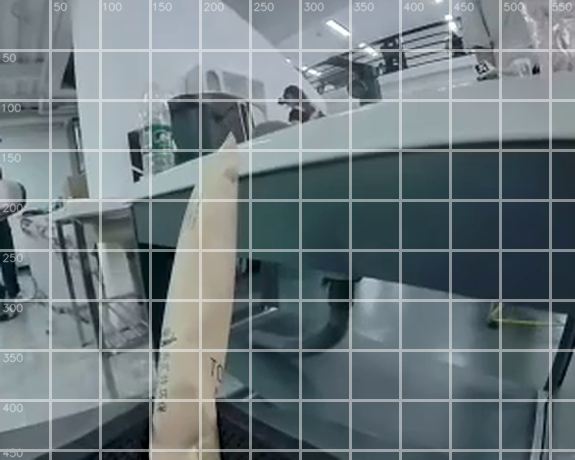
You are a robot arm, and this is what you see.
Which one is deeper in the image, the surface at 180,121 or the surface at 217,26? the surface at 217,26
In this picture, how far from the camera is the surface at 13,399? approximately 26.5 inches
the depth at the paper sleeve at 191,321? approximately 3.6 inches
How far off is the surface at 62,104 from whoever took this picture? approximately 121.8 inches
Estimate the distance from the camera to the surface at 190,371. approximately 3.3 inches
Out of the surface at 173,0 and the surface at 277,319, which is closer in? the surface at 277,319
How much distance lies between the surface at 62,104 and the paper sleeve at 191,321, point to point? approximately 187.9 inches
